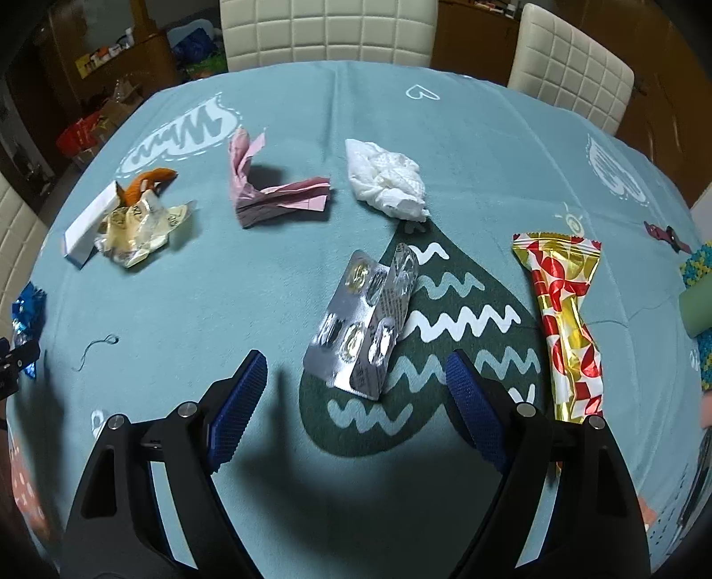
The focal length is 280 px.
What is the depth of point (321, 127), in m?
0.223
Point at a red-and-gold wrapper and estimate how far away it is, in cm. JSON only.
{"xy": [562, 264], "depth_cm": 14.5}
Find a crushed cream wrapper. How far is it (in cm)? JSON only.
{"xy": [132, 232], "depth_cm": 14.6}
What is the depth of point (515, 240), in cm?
15.8
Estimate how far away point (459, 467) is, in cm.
11.1
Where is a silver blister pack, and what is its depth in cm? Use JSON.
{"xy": [349, 344], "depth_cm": 13.4}
